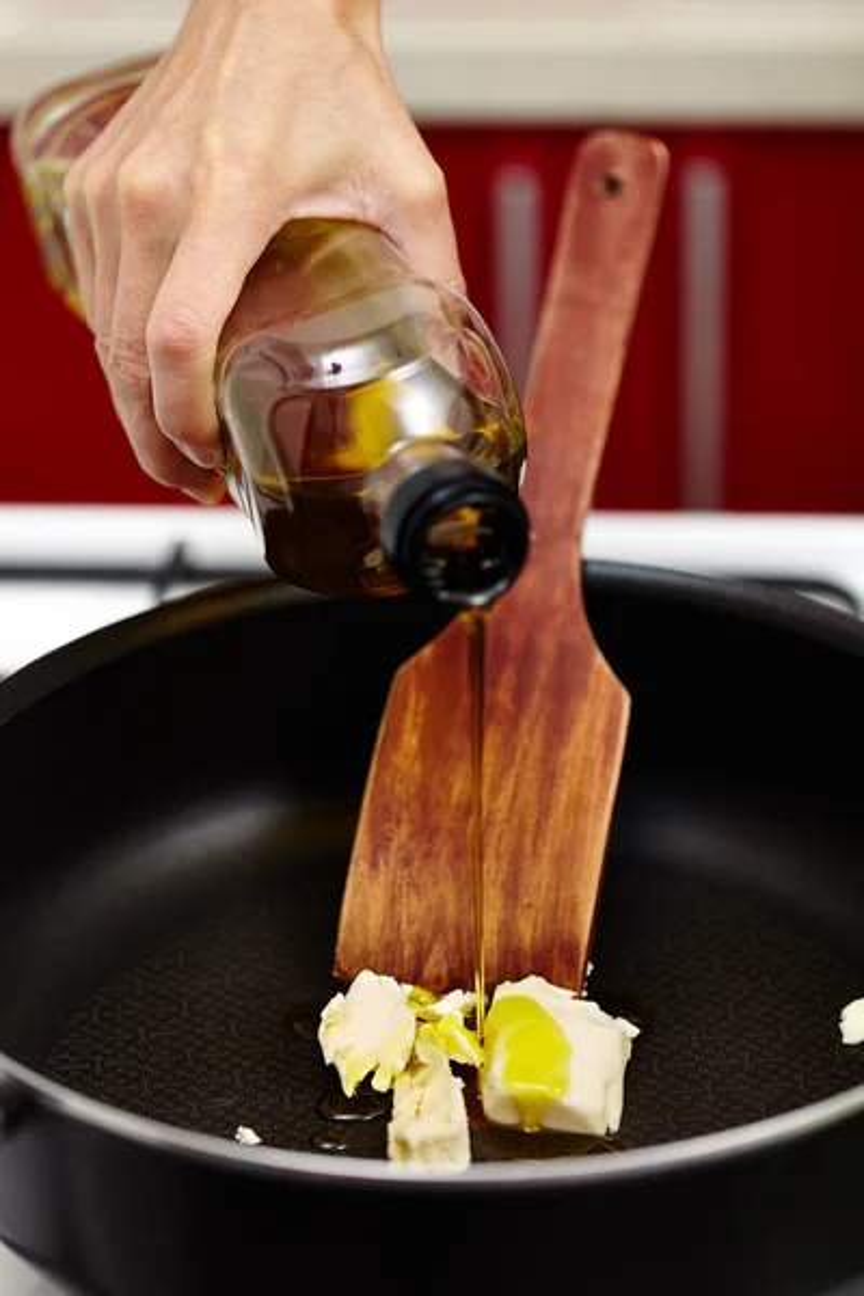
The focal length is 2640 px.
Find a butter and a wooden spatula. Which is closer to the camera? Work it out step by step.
Butter: at (554, 1059), depth: about 67.0 cm
Wooden spatula: at (523, 664), depth: about 79.1 cm
Depths: 67.0 < 79.1
Answer: butter
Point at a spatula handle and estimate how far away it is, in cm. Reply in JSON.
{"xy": [588, 322], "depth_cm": 83.6}
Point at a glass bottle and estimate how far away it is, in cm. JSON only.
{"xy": [333, 392], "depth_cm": 65.0}
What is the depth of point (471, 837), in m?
0.765
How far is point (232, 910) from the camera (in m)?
0.787
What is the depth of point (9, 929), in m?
0.763
